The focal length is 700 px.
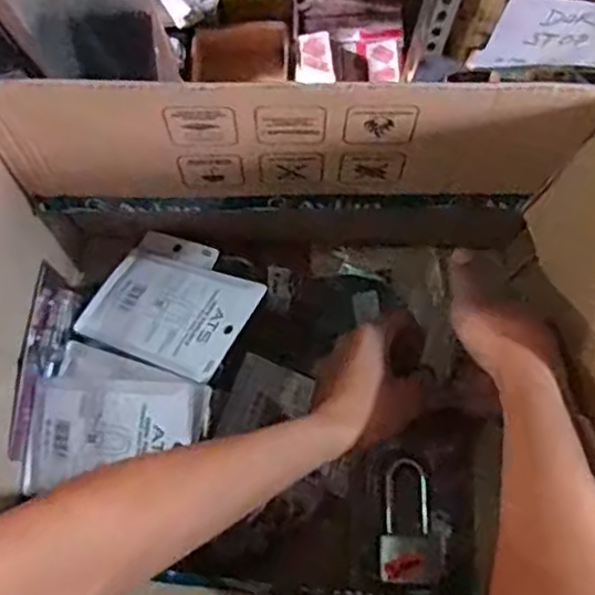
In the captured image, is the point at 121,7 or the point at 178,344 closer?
the point at 121,7

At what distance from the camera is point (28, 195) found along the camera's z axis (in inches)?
21.93

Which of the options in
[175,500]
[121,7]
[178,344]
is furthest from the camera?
[178,344]

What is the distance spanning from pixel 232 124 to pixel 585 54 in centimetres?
42.0

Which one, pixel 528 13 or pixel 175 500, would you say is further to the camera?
pixel 528 13

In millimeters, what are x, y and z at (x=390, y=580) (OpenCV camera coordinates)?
(80, 242, 634)

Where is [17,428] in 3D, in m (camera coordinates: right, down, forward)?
(-0.235, 0.108, 0.593)

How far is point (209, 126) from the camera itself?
1.535 ft

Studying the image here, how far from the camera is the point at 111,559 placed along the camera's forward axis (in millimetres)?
375

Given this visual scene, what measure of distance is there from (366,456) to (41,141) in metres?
0.388

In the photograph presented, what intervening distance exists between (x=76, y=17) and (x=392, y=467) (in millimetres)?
467

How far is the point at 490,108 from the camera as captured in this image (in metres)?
0.447

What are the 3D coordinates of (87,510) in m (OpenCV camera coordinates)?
(-0.107, 0.107, 0.366)

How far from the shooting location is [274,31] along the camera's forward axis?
38.60 inches

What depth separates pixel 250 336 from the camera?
696 millimetres

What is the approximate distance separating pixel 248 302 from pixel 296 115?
18.3 cm

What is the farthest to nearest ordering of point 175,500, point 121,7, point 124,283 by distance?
point 124,283, point 121,7, point 175,500

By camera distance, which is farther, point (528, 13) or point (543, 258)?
point (528, 13)

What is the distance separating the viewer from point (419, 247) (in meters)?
0.712

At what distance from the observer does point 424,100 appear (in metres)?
0.445

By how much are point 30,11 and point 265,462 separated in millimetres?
368

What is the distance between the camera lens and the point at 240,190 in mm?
557

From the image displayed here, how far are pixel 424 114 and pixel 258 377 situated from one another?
29.8 centimetres
